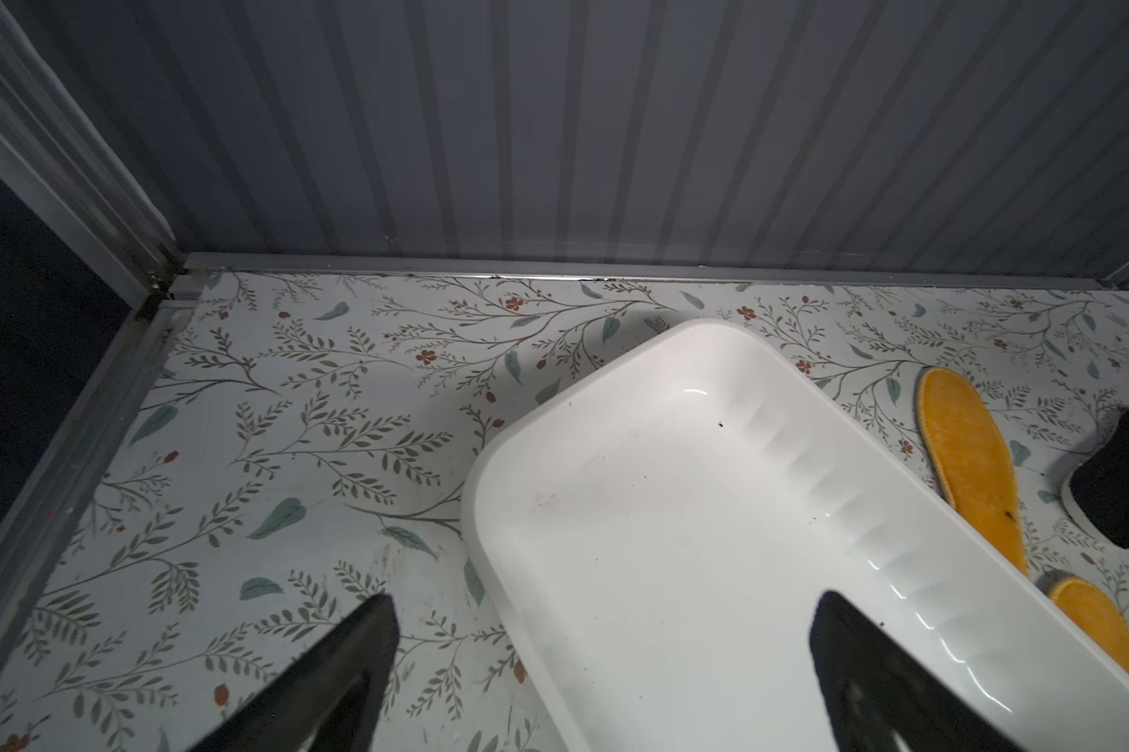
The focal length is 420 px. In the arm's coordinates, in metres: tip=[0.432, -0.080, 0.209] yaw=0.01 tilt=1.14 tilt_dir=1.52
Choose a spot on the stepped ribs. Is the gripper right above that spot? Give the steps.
Stepped ribs: at (840, 514)
Spot straight below the gripper: (558, 683)
Offset right in the picture ≈ 0.201 m
Offset up in the picture ≈ 0.096 m
Picture right, in the arm's axes = (cos(yaw), sin(yaw)) = (cos(0.01), sin(0.01)) = (1.000, 0.010)
Picture up, in the arm's axes = (-sin(yaw), cos(yaw)) = (-0.010, 1.000)
Move = offset right × picture right + offset up × picture up = 0.201 × (1.000, 0.010) + 0.096 × (-0.010, 1.000) = (0.200, 0.098) m
New position = tip + move = (0.432, -0.080) + (0.200, 0.098) = (0.632, 0.018) m
Length of the move = √(0.200² + 0.098²) = 0.223 m
Lined up (within 0.02 m)? 0.223 ≥ 0.02, so no
